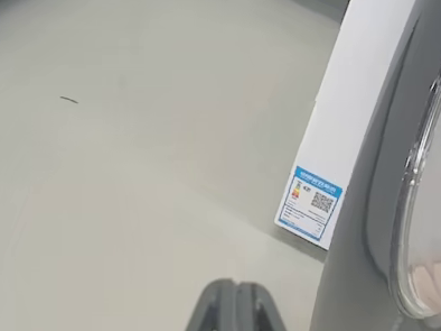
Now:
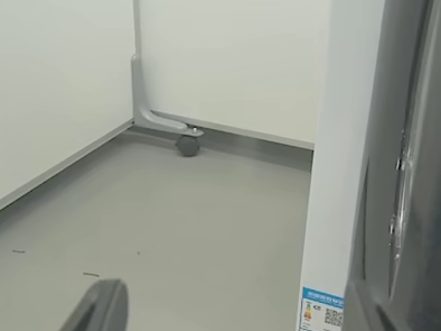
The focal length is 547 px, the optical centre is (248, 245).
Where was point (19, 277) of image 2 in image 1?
out of view
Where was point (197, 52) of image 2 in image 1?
out of view
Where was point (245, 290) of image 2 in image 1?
[233, 145]
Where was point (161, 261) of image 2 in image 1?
[148, 97]
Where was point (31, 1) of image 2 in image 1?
out of view
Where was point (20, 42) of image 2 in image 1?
out of view
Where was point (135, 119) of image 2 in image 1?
out of view
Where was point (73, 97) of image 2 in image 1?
out of view
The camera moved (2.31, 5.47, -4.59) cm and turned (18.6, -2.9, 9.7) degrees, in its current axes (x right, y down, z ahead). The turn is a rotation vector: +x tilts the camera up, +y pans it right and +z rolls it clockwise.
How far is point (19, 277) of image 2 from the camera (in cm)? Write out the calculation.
In image 1: out of view, so can't triangulate
Depth by eye ≈ 96.3 cm
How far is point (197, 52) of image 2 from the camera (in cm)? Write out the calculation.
In image 1: out of view, so can't triangulate
Depth by eye ≈ 131.2 cm
